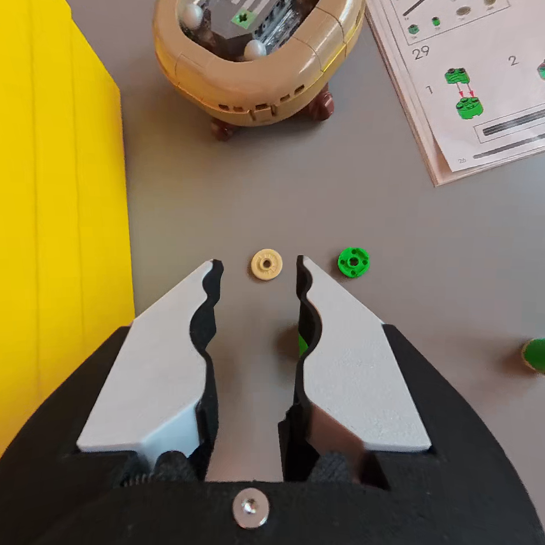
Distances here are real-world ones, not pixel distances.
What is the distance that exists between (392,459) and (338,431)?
11 millimetres

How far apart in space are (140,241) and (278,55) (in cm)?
12.6

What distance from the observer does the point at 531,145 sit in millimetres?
169

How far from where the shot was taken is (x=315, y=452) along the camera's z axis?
15.3 cm

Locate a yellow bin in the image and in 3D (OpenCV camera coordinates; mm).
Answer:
(40,167), at (-94, -42, 125)

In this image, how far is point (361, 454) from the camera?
62mm

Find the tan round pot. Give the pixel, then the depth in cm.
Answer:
(257, 21), 14.6 cm

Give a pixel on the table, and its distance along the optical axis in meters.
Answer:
[250, 199], 0.189 meters

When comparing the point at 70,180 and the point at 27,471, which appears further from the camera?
the point at 70,180

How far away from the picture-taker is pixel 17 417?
9.3 cm

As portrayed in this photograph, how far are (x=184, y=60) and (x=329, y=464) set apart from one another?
0.170m

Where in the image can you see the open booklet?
(485, 50)

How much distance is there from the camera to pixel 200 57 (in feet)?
0.487

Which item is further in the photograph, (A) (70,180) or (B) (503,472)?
(A) (70,180)

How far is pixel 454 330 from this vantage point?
0.519 ft

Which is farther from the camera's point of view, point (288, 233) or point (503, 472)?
point (288, 233)

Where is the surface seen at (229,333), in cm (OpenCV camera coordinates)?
(-2.5, 3.6, 17.6)

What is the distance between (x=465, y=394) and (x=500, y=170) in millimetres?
115

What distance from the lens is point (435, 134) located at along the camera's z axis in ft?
0.584

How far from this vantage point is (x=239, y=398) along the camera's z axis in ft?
0.549

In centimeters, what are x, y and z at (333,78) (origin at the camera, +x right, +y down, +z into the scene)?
(3.5, -11.5, 19.5)
